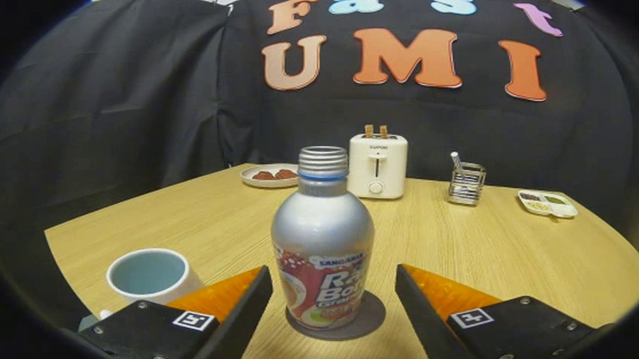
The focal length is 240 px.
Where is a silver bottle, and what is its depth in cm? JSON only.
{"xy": [322, 244], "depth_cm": 14.5}
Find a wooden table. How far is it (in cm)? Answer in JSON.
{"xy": [501, 252], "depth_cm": 31.2}
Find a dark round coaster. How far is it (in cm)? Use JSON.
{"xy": [367, 322], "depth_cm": 20.5}
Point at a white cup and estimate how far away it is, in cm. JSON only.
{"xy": [150, 275], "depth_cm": 15.9}
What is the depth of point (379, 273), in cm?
30.1
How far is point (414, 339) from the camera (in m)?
0.17
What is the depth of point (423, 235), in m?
0.40
